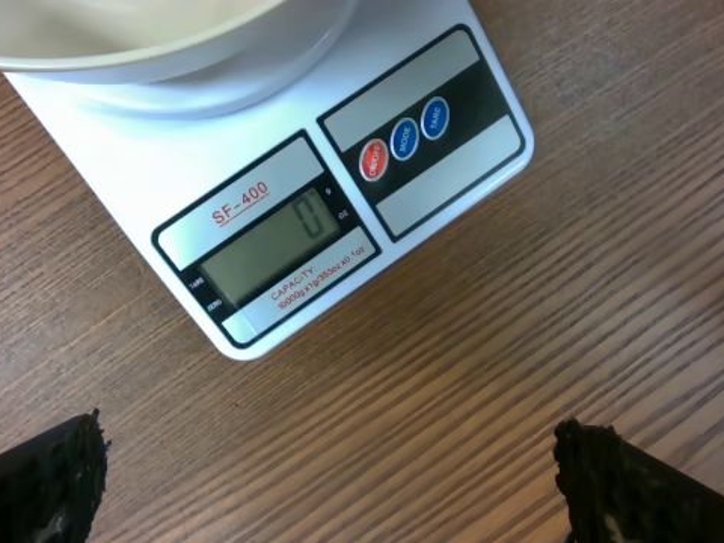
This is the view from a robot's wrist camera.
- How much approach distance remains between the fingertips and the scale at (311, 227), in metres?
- 0.103 m
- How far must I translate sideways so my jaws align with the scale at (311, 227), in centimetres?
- 1.2 cm left
